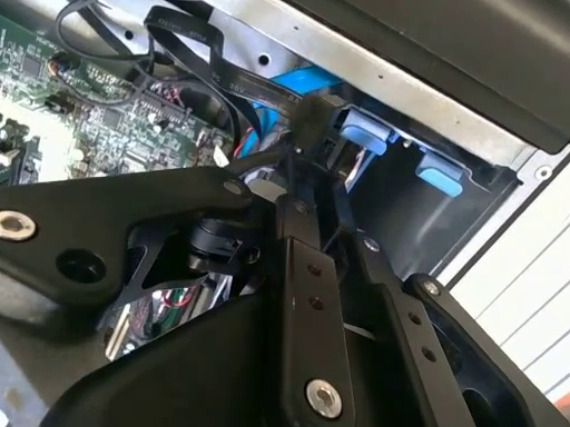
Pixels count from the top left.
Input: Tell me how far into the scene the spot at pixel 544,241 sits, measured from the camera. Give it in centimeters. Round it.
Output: Around 33 centimeters.
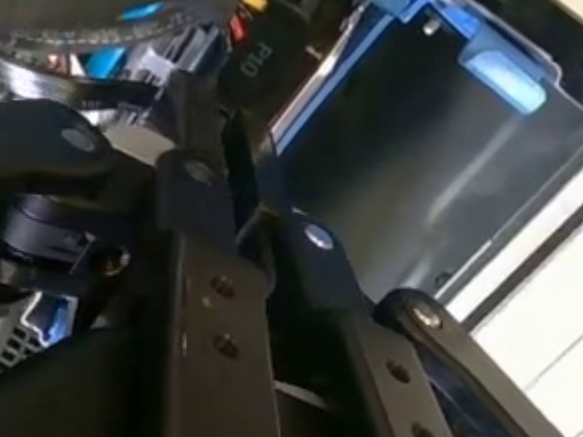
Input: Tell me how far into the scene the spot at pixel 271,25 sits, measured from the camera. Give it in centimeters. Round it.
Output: Around 15 centimeters.
